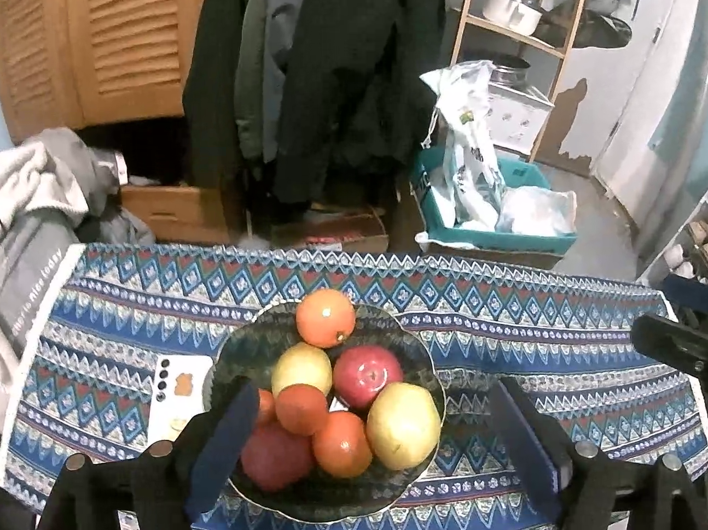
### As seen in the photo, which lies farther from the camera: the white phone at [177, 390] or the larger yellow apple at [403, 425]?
white phone

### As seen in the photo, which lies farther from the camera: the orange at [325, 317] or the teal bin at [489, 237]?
teal bin

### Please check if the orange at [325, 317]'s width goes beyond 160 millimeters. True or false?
False.

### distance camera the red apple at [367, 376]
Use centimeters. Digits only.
32.1

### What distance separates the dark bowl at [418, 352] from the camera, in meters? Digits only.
0.360

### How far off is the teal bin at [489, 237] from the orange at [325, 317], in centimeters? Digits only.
40.4

